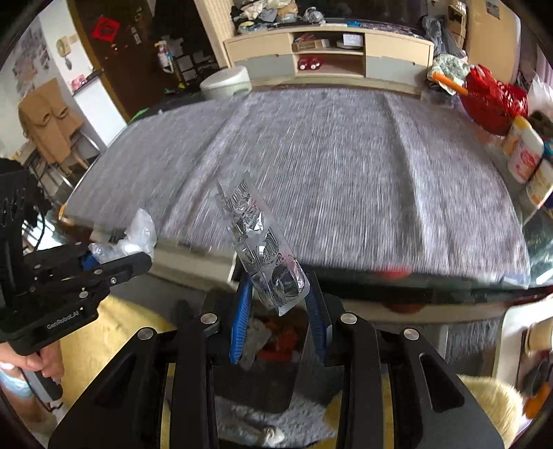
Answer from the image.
### I want to know how far point <153, 303> is from point <240, 58>. (Unit: cm)
Roughly 162.2 centimeters in a straight line.

### Along the viewing direction, how far away is point <315, 191> (cm)?
It's about 24.0 centimeters away.

### What's the camera's distance to point <268, 83> (cm)?
Depth: 134.5 centimeters.

### Camera-to-point <444, 129> range (cm)?
About 26.9 centimeters.

### Find the distance between point <437, 163> and the camera. (Unit: cm)
23.0 centimeters or so.

### Work out how far point <315, 191> is from point <444, 129>. (Unit: cm)
~30.2 centimeters

### Going by depth from the camera, is point <153, 303> the nearer one relative to point <240, 58>?
yes

### Point <165, 63> — depth (cm)?
Roughly 146.3 centimeters from the viewpoint.

